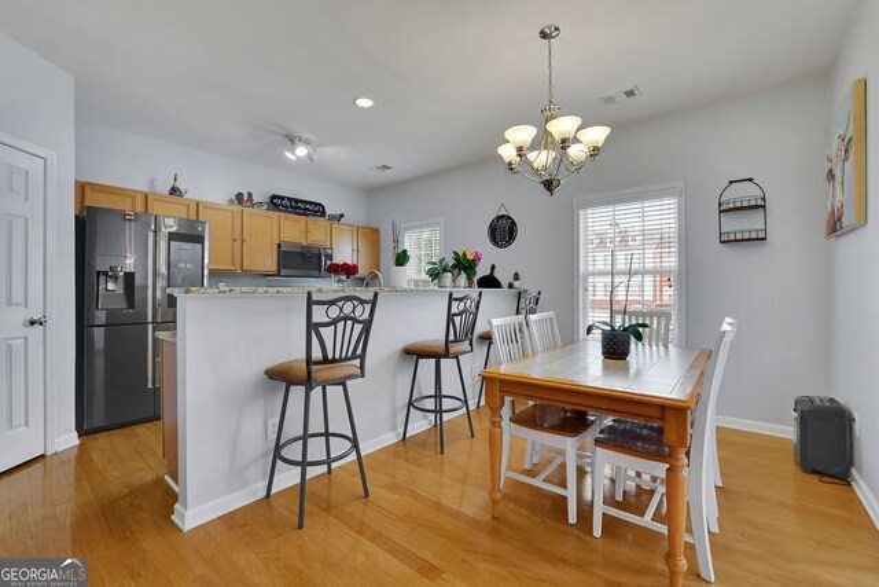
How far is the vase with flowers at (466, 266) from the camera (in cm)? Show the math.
Endpoints: (466, 249), (466, 286)
True span ≈ 34.4 cm
Span in pixels = 286 − 249 = 37 px
Focal length ≈ 410 px
Distance from the camera = focal length × true span / span in pixels = 410 × 34.4 / 37 = 381.2 cm
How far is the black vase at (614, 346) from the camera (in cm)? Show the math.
Endpoints: (601, 342), (631, 342)
True span ≈ 17.2 cm
Span in pixels = 631 − 601 = 30 px
Distance from the camera = focal length × true span / span in pixels = 410 × 17.2 / 30 = 235.1 cm
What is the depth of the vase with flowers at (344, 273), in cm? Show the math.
Endpoints: (326, 270), (359, 270)
True span ≈ 21.8 cm
Span in pixels = 359 − 326 = 33 px
Distance from the camera = focal length × true span / span in pixels = 410 × 21.8 / 33 = 270.8 cm
